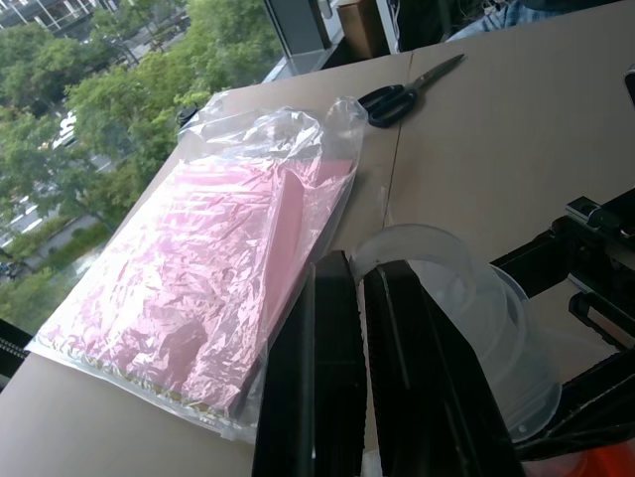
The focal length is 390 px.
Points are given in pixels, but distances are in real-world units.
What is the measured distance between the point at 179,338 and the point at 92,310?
136 millimetres

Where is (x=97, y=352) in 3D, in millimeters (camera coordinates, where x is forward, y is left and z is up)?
(361, 203, -103)

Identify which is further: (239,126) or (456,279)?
(239,126)

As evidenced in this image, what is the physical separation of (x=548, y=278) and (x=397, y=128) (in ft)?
1.061

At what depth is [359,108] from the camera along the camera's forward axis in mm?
428

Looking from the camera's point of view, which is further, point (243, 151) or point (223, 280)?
point (243, 151)

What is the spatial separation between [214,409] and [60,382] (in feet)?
0.624

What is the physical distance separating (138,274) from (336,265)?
0.380 metres

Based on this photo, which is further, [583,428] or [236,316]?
[236,316]

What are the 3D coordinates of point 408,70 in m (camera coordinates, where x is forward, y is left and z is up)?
(0.513, -0.117, 0.223)

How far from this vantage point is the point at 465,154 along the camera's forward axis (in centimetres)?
38.1

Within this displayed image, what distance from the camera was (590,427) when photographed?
10.3cm

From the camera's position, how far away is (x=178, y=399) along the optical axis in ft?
0.960

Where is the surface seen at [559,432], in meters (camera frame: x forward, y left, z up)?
(0.102, -0.063, -0.050)

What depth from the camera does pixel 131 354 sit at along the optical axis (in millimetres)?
342

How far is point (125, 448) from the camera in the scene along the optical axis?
0.295m

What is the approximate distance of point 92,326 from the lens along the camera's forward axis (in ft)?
1.270

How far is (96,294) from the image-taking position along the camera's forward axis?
41.9 cm

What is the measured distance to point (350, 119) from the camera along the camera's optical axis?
436mm

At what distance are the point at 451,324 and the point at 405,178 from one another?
1.087 feet

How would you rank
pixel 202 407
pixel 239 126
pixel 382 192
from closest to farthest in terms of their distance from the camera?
pixel 202 407
pixel 382 192
pixel 239 126

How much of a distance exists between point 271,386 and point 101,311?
399 mm

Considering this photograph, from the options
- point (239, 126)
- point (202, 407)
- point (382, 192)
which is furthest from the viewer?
point (239, 126)
